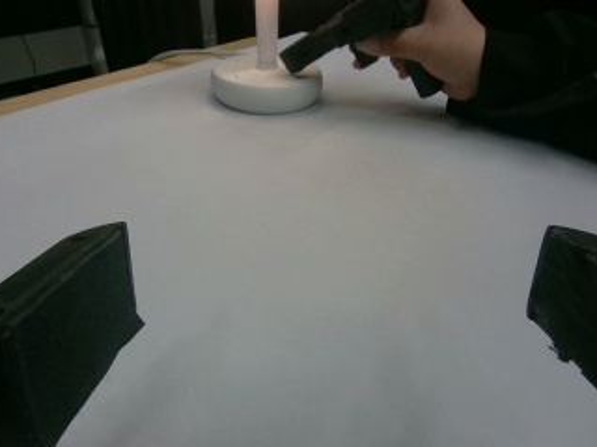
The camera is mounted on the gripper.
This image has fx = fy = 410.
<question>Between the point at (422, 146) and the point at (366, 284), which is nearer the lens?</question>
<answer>the point at (366, 284)</answer>
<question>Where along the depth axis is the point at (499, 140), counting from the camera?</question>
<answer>about 38.2 cm</answer>
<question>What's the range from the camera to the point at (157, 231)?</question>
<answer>about 25.3 cm</answer>
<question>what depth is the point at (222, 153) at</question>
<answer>about 33.7 cm</answer>
